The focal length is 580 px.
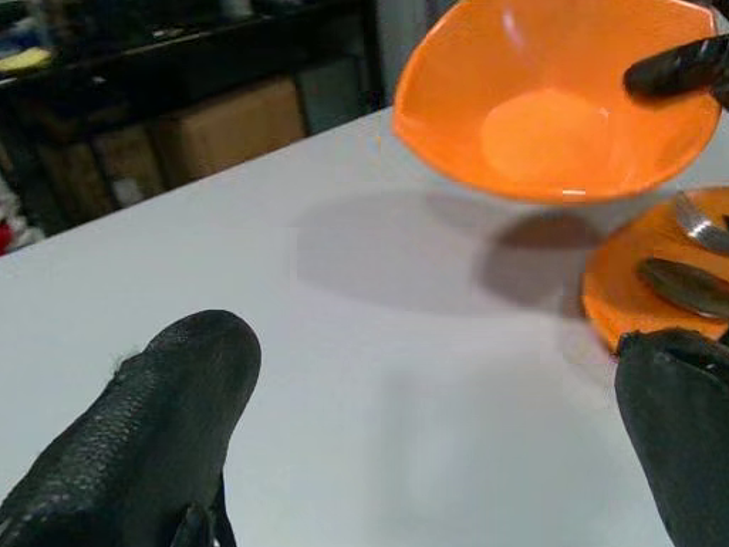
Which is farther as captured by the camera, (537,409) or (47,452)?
(537,409)

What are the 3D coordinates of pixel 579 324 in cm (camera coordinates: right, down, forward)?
(13.4, 3.2, 35.5)

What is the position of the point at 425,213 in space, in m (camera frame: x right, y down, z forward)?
(0.055, -0.052, 0.514)

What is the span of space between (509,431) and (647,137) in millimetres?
205

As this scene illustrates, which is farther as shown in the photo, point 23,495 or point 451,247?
point 451,247

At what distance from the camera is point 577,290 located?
15.05 inches

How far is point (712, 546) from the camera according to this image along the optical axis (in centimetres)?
7.2

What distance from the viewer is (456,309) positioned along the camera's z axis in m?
0.39

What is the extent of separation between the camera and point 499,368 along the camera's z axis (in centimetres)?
33.4

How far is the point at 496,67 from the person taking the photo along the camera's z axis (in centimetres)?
42.1

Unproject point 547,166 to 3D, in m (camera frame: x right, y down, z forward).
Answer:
(0.120, -0.070, 0.377)

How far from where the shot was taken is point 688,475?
7.7cm

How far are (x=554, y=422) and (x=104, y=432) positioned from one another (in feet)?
0.88

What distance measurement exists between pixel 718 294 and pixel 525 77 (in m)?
0.20

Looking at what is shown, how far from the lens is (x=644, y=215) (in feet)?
1.34

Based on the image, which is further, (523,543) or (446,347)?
(446,347)

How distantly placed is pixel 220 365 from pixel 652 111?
0.36 m

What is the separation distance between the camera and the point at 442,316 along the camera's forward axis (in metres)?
0.39

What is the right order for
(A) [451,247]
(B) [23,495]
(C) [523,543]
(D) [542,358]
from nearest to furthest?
1. (B) [23,495]
2. (C) [523,543]
3. (D) [542,358]
4. (A) [451,247]

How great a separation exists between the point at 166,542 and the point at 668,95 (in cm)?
34.0

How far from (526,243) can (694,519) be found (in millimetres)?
380

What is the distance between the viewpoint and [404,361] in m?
0.35

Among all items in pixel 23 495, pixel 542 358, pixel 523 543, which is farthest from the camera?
pixel 542 358
